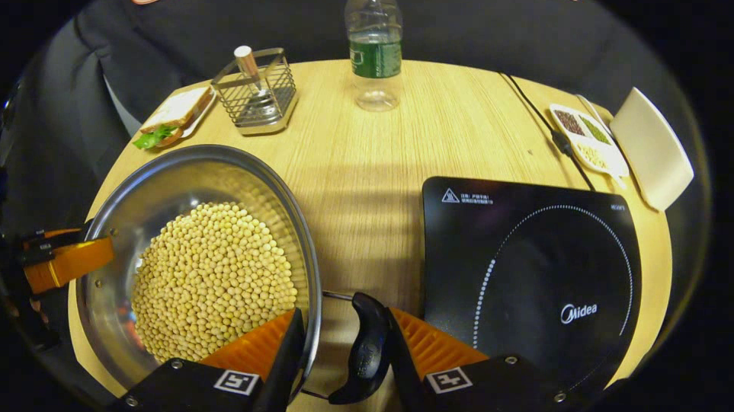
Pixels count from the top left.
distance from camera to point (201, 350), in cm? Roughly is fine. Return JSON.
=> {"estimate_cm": 13}
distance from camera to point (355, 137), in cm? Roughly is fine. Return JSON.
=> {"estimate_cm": 28}
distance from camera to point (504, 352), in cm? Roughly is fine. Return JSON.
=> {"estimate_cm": 12}
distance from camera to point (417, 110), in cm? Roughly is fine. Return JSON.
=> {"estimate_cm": 31}
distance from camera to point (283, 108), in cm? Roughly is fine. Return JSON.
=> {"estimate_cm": 28}
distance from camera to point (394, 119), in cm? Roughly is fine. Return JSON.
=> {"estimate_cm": 30}
